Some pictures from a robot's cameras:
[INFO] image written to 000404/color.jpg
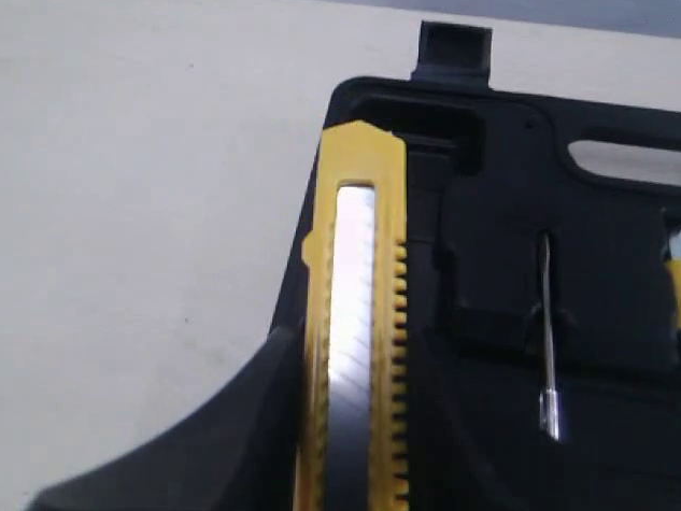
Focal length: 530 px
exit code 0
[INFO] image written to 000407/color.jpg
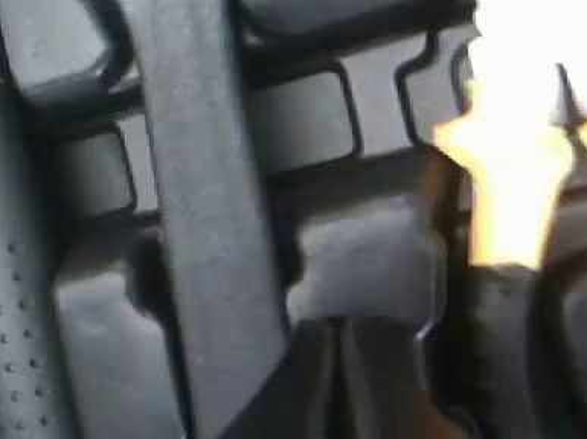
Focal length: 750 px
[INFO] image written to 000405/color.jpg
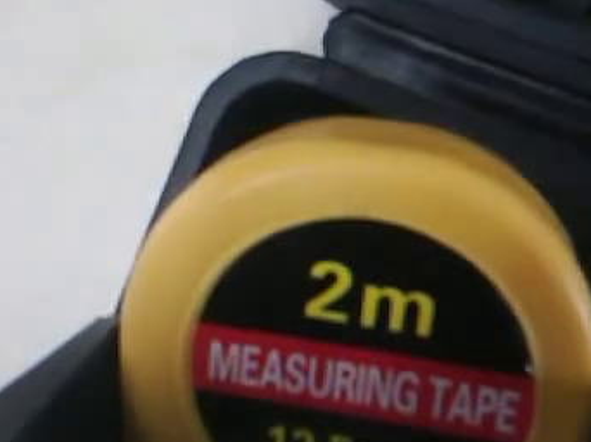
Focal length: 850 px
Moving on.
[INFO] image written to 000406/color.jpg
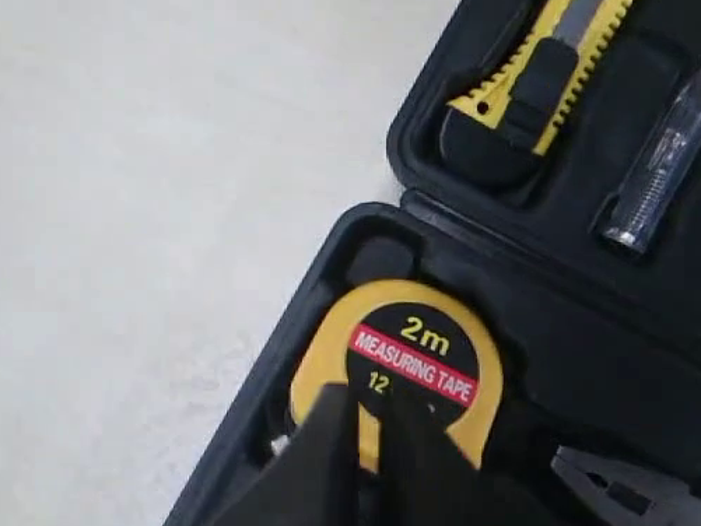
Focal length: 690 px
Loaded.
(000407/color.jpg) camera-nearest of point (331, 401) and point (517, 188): Point (331, 401)
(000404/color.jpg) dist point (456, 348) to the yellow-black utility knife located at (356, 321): 67 millimeters
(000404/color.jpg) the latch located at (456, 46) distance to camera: 226 millimeters
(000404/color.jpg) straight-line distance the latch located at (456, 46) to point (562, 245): 103 millimeters
